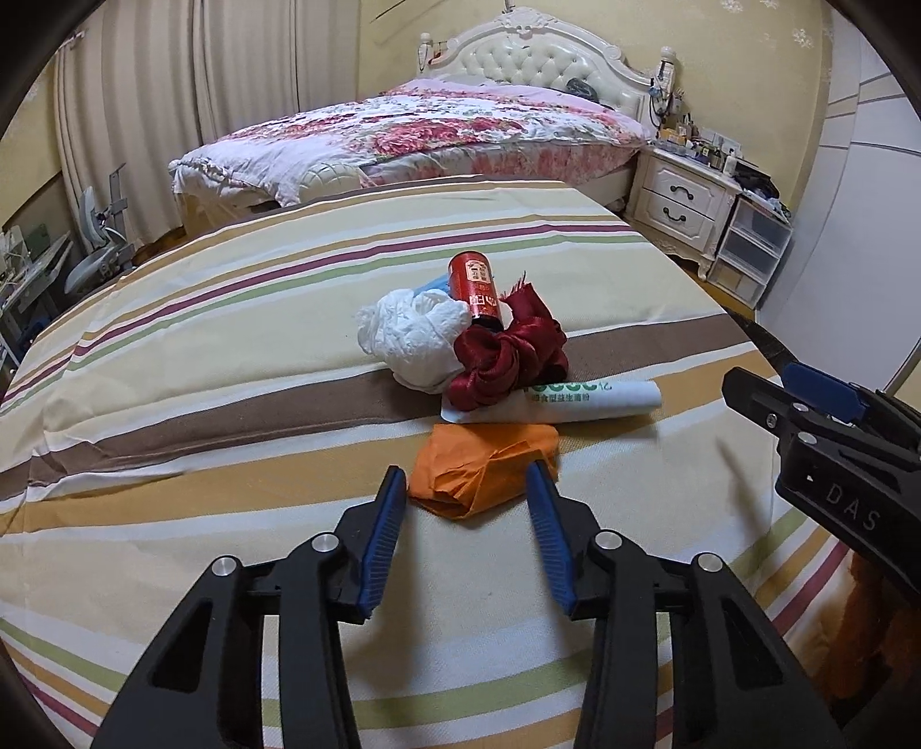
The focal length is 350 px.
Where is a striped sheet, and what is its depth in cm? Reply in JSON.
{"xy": [231, 404], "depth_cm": 14.7}
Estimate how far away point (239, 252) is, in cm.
24.5
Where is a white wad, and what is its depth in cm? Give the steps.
Pixel: (412, 335)
Edge pixels: (387, 366), (449, 296)
Size in the image = sqrt((449 - 387)**2 + (366 - 296)**2) = 94 px
Physical size ~ 3.8 cm
Distance from the camera = focal length * physical size / size in the image = 350 * 3.8 / 94 = 14.1 cm
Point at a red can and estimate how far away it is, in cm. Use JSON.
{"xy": [474, 286], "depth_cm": 16.7}
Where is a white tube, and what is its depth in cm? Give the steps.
Pixel: (588, 399)
Edge pixels: (549, 385), (553, 424)
Size in the image = sqrt((553 - 549)**2 + (424 - 385)**2) = 39 px
Physical size ~ 1.5 cm
Distance from the camera = focal length * physical size / size in the image = 350 * 1.5 / 39 = 13.5 cm
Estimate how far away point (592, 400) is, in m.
0.136
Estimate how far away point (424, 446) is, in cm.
13.2
